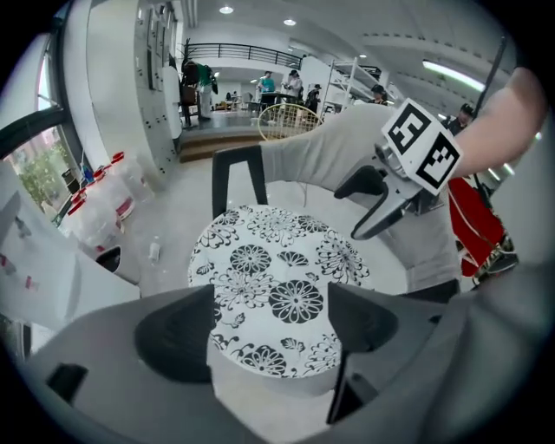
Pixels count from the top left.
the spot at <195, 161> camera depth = 149.0 centimeters
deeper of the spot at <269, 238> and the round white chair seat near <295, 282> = the spot at <269, 238>
